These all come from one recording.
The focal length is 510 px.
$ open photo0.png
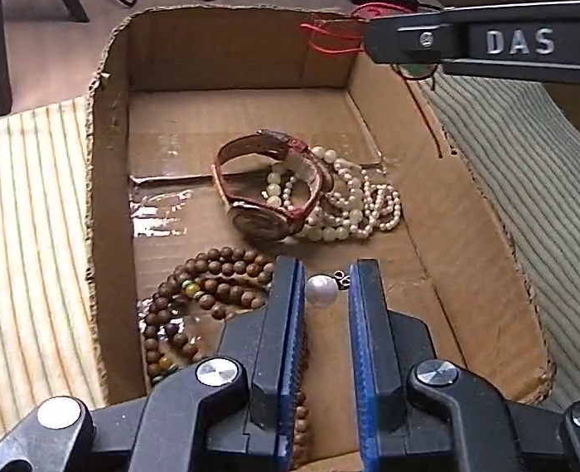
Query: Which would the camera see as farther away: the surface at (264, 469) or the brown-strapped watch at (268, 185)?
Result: For the surface at (264, 469) versus the brown-strapped watch at (268, 185), the deeper object is the brown-strapped watch at (268, 185).
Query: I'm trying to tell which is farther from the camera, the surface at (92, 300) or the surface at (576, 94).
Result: Given the surface at (92, 300) and the surface at (576, 94), the farther one from the lens is the surface at (576, 94).
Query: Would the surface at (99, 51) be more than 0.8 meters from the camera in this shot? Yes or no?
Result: No
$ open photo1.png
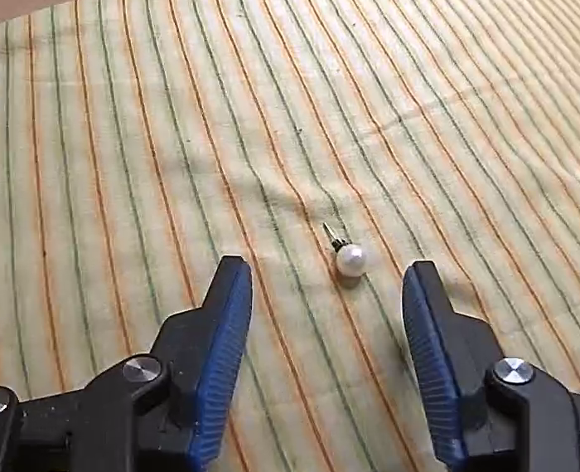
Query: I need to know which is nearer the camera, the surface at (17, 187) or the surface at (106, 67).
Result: Of the surface at (17, 187) and the surface at (106, 67), the shallower in depth is the surface at (17, 187).
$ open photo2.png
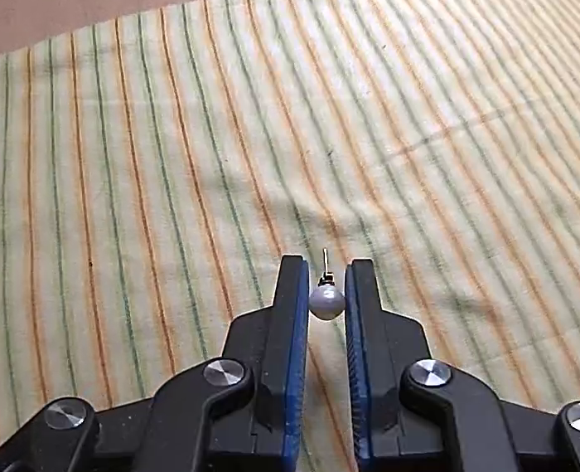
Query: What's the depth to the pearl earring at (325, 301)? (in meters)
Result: The pearl earring at (325, 301) sits 0.121 meters from the camera.
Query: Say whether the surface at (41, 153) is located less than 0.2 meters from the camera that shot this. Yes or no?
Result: Yes
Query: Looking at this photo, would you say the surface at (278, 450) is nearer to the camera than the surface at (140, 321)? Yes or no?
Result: Yes
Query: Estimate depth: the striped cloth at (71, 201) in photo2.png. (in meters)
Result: The camera sees the striped cloth at (71, 201) in photo2.png at a depth of 0.150 meters.
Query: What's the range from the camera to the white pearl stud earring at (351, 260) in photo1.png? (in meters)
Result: Judging by eye, the white pearl stud earring at (351, 260) in photo1.png is 0.138 meters from the camera.
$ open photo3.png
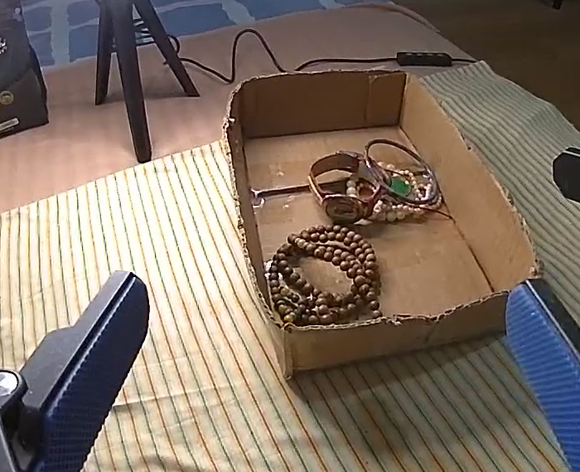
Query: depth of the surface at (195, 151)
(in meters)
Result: The surface at (195, 151) has a depth from the camera of 0.468 meters.
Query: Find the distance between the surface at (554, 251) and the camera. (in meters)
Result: Judging by eye, the surface at (554, 251) is 0.372 meters from the camera.
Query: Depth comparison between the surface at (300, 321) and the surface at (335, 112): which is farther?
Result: Of the surface at (300, 321) and the surface at (335, 112), the more distant from the viewpoint is the surface at (335, 112).
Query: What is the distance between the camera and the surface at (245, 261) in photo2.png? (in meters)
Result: The surface at (245, 261) in photo2.png sits 0.149 meters from the camera.
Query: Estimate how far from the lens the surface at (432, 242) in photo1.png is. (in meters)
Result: Relative to the camera, the surface at (432, 242) in photo1.png sits at a depth of 0.146 meters.
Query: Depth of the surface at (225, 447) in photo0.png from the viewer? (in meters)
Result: The surface at (225, 447) in photo0.png is at a depth of 0.071 meters.
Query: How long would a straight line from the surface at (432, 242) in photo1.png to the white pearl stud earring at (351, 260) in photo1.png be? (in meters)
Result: Between the surface at (432, 242) in photo1.png and the white pearl stud earring at (351, 260) in photo1.png, the distance is 0.027 meters.
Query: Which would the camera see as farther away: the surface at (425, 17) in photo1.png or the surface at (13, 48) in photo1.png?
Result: Seen from the camera, of the surface at (425, 17) in photo1.png and the surface at (13, 48) in photo1.png the further one is the surface at (425, 17) in photo1.png.
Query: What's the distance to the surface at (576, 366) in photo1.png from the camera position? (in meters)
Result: From where the picture was taken, the surface at (576, 366) in photo1.png is about 0.131 meters away.
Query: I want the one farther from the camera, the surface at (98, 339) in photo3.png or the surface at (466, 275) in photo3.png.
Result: For the surface at (98, 339) in photo3.png versus the surface at (466, 275) in photo3.png, the deeper object is the surface at (466, 275) in photo3.png.
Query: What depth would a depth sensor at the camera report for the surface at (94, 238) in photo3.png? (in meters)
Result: Measured from the camera, the surface at (94, 238) in photo3.png is 0.391 meters away.
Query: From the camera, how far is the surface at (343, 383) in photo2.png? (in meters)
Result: The range from the camera to the surface at (343, 383) in photo2.png is 0.135 meters.
